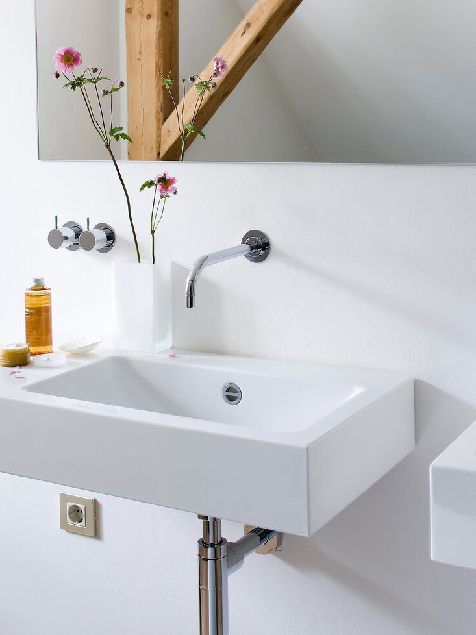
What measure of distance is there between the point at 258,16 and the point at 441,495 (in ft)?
2.98

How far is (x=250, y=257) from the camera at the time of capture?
1.38 meters

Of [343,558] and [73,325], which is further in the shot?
[73,325]

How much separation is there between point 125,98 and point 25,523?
979 mm

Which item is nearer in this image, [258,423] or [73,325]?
[258,423]

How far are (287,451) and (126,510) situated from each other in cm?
77

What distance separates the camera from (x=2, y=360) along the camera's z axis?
132cm

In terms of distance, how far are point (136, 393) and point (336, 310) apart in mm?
398

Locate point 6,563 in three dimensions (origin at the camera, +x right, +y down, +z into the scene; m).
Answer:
(-0.55, 0.58, 1.76)

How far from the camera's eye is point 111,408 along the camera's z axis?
1.07 m

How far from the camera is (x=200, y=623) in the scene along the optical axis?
125cm

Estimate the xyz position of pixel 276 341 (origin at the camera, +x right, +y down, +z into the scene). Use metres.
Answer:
(0.07, 0.05, 1.39)

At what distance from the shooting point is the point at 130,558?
159 centimetres

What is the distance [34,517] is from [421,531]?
0.90 metres

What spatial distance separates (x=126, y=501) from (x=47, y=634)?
42cm

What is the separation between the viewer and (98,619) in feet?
5.39

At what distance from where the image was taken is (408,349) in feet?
4.12

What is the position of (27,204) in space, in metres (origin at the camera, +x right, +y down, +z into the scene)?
(-0.46, -0.25, 1.63)

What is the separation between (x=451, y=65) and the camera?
3.84 feet

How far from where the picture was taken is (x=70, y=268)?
159cm
